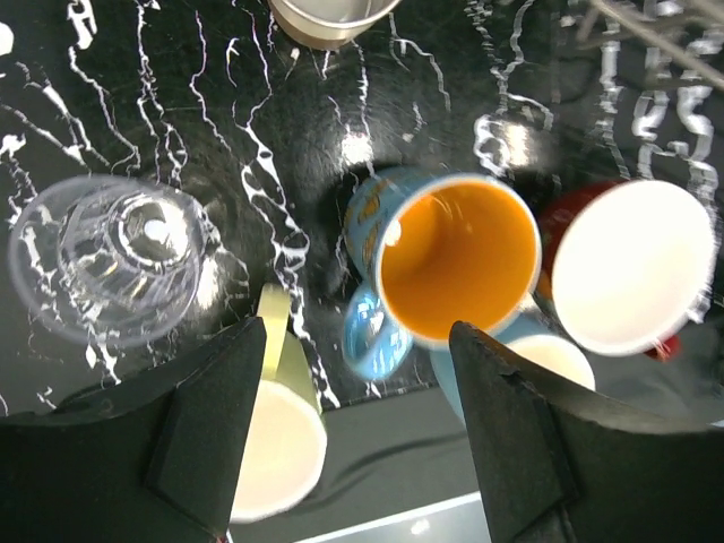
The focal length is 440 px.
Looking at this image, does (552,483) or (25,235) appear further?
(25,235)

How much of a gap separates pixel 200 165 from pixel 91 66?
82 mm

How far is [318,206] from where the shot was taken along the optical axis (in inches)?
12.08

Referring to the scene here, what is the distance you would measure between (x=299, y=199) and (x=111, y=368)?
18.1 centimetres

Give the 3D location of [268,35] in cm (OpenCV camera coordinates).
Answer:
(-5.9, -14.9, 27.2)

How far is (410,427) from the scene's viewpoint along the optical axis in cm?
36.9

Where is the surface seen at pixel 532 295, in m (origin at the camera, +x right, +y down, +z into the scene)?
(0.119, 0.014, 0.309)

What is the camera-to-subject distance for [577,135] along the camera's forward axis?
0.326 meters

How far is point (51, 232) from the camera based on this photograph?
280mm

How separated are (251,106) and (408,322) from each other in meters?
0.173

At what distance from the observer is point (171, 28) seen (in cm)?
26.2

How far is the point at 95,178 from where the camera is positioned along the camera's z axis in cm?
27.6

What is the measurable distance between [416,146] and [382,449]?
0.805ft

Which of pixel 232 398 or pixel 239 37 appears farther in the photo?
pixel 239 37

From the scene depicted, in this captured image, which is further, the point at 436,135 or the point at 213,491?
the point at 436,135

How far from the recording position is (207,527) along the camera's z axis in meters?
0.098

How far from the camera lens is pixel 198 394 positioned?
0.092 meters
